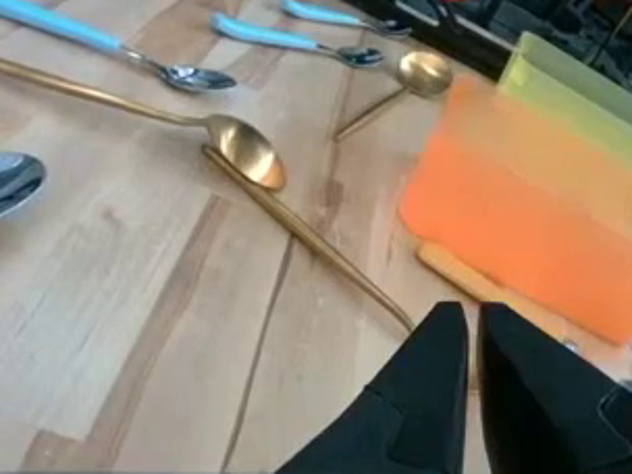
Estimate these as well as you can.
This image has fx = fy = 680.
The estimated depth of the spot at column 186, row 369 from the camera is 24.3 cm.
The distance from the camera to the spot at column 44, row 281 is 24.7 cm.
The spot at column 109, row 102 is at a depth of 32.8 cm.
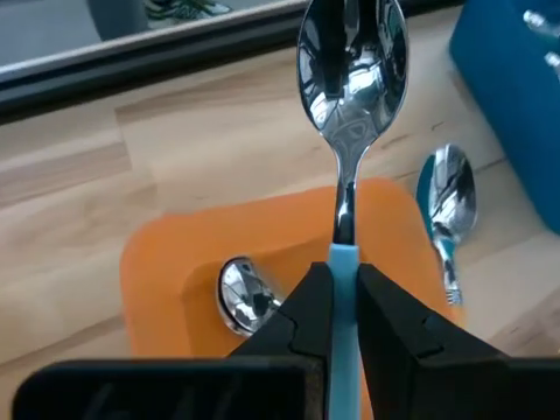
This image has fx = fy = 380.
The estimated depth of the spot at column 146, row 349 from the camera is 20.3 cm.
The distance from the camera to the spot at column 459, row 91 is 26.1 cm.
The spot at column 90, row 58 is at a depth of 23.8 cm.
